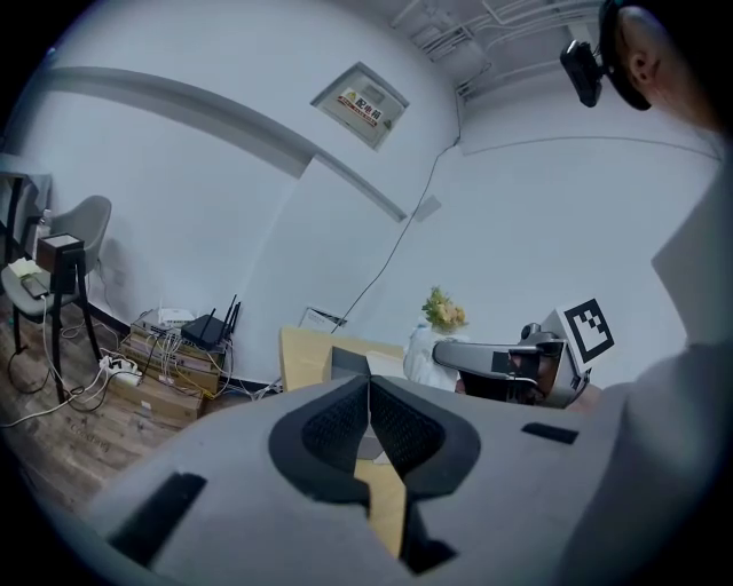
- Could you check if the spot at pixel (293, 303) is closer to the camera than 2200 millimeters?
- Yes
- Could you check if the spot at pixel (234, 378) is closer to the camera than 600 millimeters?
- No
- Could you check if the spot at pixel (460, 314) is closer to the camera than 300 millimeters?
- No
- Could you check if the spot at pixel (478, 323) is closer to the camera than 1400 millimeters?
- Yes
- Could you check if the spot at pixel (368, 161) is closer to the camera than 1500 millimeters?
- Yes
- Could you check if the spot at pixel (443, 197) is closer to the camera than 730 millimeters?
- No
